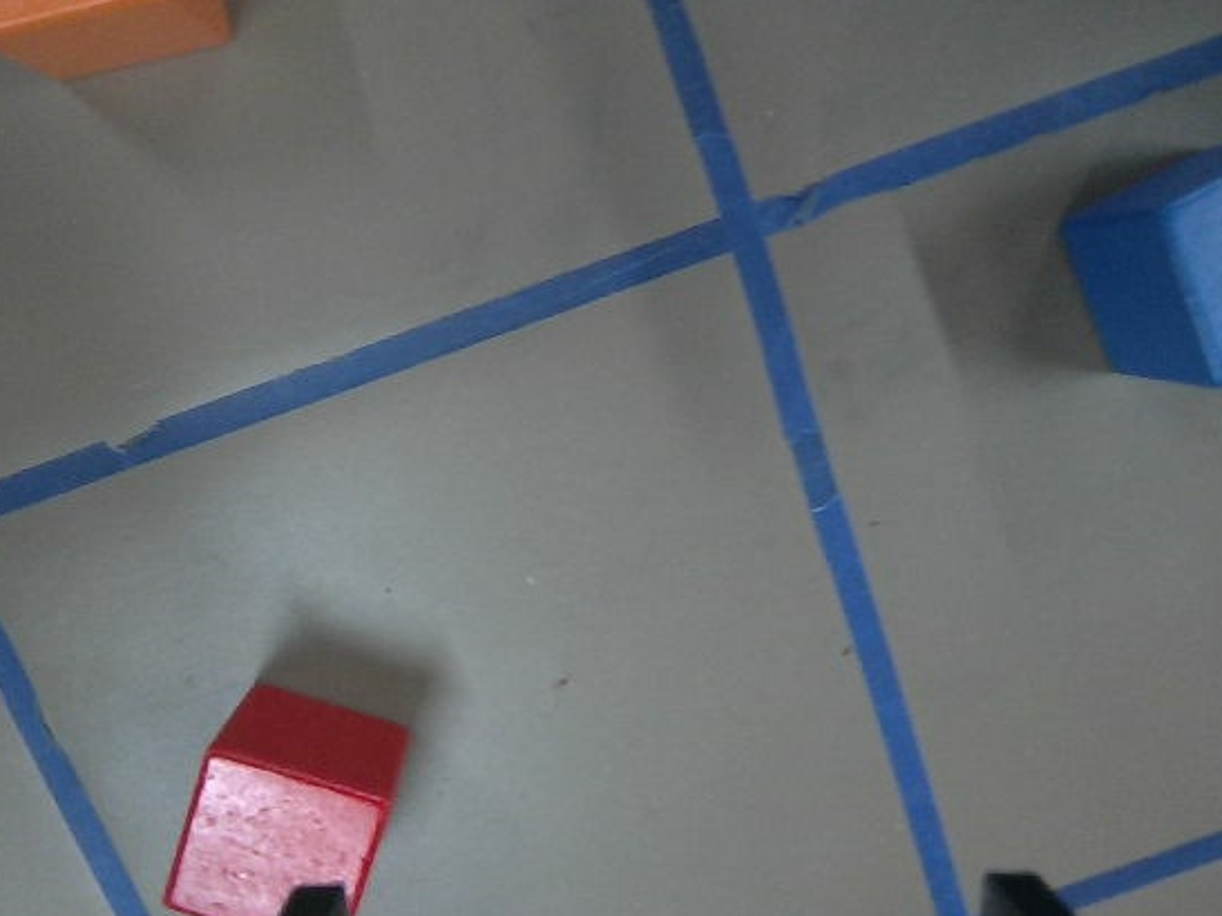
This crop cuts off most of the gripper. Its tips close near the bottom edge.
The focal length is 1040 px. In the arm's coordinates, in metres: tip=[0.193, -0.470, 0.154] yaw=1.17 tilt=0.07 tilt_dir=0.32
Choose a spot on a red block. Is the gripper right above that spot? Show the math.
Red block: pixel (296, 789)
Going straight down, the gripper lands at: (598, 634)
Error right in the image ≈ -0.082 m
Error up in the image ≈ -0.026 m
Image right, in the arm's axes = (cos(yaw), sin(yaw)) = (cos(1.17), sin(1.17)) = (0.390, 0.921)
Image up, in the arm's axes = (-sin(yaw), cos(yaw)) = (-0.921, 0.390)
Move = error right × image right + error up × image up = -0.082 × (0.390, 0.921) + (-0.026) × (-0.921, 0.390) = (-0.008, -0.086) m
New position = tip + move = (0.193, -0.470) + (-0.008, -0.086) = (0.185, -0.556) m
Distance to move = √((-0.008)² + (-0.086)²) = 0.086 m
Lined up (within 0.02 m)? 0.086 ≥ 0.02, so no
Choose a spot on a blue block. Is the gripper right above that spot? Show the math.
Blue block: pixel (1185, 253)
Going straight down, the gripper lands at: (598, 634)
Error right in the image ≈ 0.141 m
Error up in the image ≈ 0.105 m
Image right, in the arm's axes = (cos(yaw), sin(yaw)) = (cos(1.17), sin(1.17)) = (0.390, 0.921)
Image up, in the arm's axes = (-sin(yaw), cos(yaw)) = (-0.921, 0.390)
Move = error right × image right + error up × image up = 0.141 × (0.390, 0.921) + 0.105 × (-0.921, 0.390) = (-0.042, 0.171) m
New position = tip + move = (0.193, -0.470) + (-0.042, 0.171) = (0.151, -0.299) m
Distance to move = √((-0.042)² + 0.171²) = 0.176 m
Lined up (within 0.02 m)? 0.176 ≥ 0.02, so no
